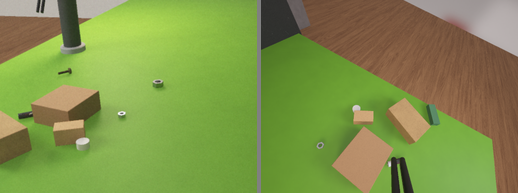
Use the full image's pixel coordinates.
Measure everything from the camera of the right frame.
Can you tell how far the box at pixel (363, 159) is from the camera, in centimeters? That's 28.4 centimeters.
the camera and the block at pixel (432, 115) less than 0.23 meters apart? no
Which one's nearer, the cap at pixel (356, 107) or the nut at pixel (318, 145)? The nearer one is the nut.
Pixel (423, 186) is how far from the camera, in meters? Roughly 0.326 meters.
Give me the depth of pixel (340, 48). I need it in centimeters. Around 184.4 centimeters.
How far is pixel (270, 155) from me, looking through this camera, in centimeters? I'd estimate 28.4 centimeters.
